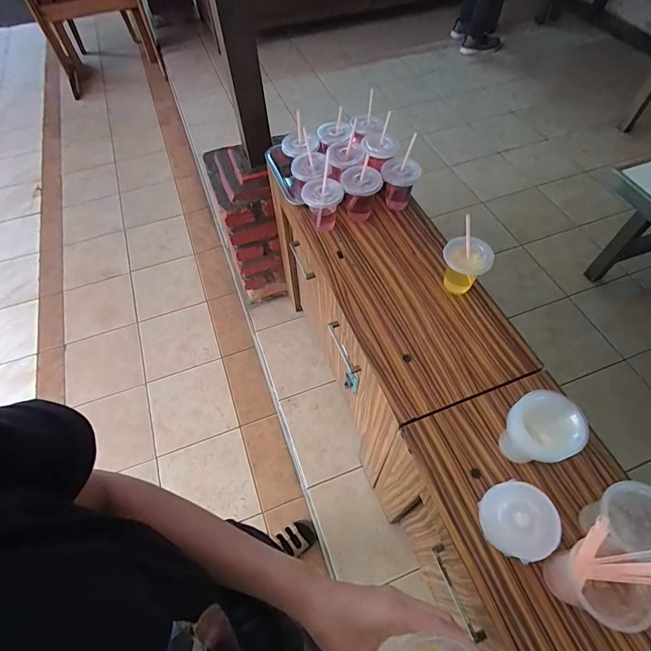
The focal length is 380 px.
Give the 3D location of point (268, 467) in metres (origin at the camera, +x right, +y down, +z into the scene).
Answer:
(-0.190, 0.473, 1.280)

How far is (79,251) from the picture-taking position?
1.678 meters

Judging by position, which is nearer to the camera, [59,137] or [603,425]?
[603,425]

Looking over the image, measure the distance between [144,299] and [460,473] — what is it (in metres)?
1.383

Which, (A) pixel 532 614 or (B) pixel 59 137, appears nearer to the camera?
(A) pixel 532 614

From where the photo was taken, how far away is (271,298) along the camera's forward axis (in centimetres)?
149.5

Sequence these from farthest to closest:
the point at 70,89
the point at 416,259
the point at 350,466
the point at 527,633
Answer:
1. the point at 70,89
2. the point at 350,466
3. the point at 416,259
4. the point at 527,633

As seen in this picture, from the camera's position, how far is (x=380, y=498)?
1.070 metres

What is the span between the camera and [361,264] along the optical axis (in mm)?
840

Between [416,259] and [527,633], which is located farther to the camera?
[416,259]

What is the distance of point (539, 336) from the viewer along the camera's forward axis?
1.384 m

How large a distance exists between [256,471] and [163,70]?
2088 mm

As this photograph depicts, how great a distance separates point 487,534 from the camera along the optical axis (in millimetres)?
538

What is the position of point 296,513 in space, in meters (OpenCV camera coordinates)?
(-0.089, 0.579, 1.185)

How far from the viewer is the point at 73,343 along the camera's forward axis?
4.877ft

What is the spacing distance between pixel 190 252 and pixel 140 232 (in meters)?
0.261

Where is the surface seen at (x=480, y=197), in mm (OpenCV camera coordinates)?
(708, -586, 1759)

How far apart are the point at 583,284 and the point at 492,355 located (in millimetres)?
1120

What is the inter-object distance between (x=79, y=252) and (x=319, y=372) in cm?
121.3

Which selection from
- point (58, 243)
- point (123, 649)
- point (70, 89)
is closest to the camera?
point (123, 649)

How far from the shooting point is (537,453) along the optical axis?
0.529m

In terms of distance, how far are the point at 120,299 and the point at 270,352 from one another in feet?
2.253

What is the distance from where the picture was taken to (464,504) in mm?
586
